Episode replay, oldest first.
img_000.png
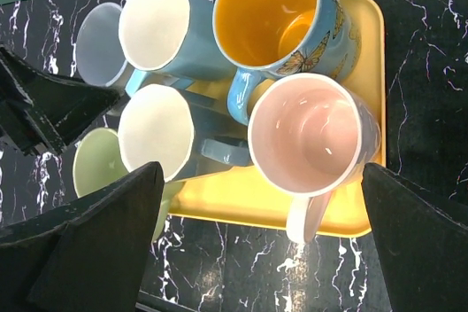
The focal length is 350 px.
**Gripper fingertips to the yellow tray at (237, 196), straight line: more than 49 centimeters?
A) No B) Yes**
A

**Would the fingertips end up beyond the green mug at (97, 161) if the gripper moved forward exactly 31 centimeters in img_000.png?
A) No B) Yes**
B

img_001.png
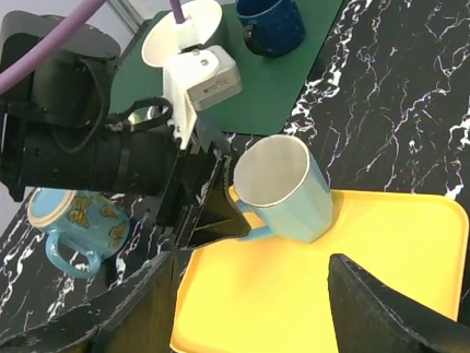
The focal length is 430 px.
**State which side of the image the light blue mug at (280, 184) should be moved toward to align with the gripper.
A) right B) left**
B

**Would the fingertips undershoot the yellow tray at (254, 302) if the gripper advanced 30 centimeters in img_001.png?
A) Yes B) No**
B

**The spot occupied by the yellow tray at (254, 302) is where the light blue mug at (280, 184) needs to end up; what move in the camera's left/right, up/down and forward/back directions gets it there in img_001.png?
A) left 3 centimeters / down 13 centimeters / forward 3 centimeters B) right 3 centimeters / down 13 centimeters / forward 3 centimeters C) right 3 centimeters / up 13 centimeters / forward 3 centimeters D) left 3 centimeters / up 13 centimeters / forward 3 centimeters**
A

